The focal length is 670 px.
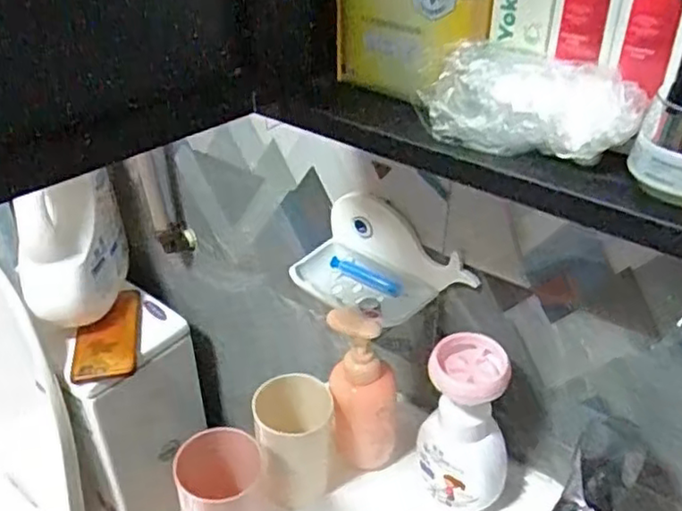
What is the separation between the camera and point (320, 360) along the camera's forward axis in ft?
2.602

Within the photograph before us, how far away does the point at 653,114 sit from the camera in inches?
13.91

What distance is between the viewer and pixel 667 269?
0.469 meters

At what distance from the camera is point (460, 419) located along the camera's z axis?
21.82 inches

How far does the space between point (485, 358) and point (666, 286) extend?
15.4cm

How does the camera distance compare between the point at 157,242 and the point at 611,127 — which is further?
the point at 157,242

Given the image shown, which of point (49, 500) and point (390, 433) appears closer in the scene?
point (390, 433)

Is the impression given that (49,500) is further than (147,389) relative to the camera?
Yes

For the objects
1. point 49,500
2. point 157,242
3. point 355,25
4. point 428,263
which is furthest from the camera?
point 49,500

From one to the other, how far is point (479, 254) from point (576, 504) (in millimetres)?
205

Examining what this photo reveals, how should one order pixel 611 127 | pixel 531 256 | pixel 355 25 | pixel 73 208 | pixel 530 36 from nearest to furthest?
pixel 611 127 < pixel 530 36 < pixel 355 25 < pixel 531 256 < pixel 73 208

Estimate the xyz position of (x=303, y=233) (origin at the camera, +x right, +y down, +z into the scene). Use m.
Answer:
(-0.042, -0.024, 0.738)

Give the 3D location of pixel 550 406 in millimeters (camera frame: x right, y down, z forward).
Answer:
(186, 135, 594)

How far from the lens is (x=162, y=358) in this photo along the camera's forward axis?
2.716 feet

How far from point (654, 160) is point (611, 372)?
242 mm

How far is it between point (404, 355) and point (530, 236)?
0.687 feet

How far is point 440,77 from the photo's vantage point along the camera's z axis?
1.350 feet

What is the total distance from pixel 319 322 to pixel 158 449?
0.967ft

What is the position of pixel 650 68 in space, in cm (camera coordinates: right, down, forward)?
(17.3, -10.4, 37.2)

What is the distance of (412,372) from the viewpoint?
2.238 ft

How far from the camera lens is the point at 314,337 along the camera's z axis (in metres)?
0.769

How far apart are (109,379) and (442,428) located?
0.426 meters

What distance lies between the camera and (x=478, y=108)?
0.401 metres
